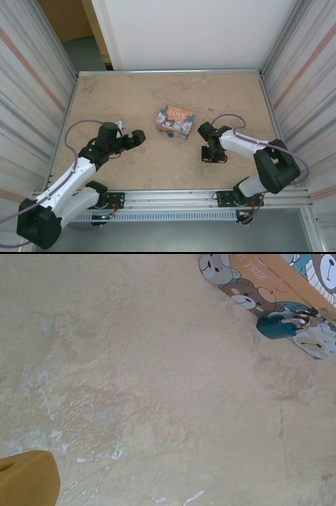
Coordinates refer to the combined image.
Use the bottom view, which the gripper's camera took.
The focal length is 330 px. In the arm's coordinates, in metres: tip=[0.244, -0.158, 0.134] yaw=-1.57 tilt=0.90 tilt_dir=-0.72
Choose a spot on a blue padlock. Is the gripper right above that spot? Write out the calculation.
Blue padlock: pixel (278, 324)
Where the gripper would land: (80, 430)
Gap right in the picture ≈ 0.143 m
Gap up in the picture ≈ 0.080 m
Picture right, in the arm's axes = (cos(yaw), sin(yaw)) = (cos(-1.57), sin(-1.57)) = (0.001, -1.000)
Picture up, in the arm's axes = (-sin(yaw), cos(yaw)) = (1.000, 0.001)
Move = gap right × picture right + gap up × picture up = 0.143 × (0.001, -1.000) + 0.080 × (1.000, 0.001) = (0.080, -0.143) m
New position = tip + move = (0.244, -0.158) + (0.080, -0.143) = (0.324, -0.301) m
Length of the move = √(0.080² + (-0.143)²) = 0.164 m
Lined up (within 0.02 m)? 0.164 ≥ 0.02, so no
